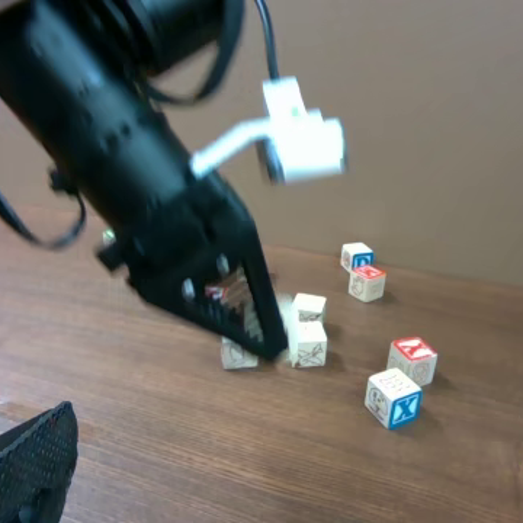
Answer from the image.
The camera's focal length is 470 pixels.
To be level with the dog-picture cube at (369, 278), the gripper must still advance 15.7 in.
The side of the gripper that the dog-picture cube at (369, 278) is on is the right.
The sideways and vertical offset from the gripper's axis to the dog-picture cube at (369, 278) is 2.7 in to the right and 6.5 in down.
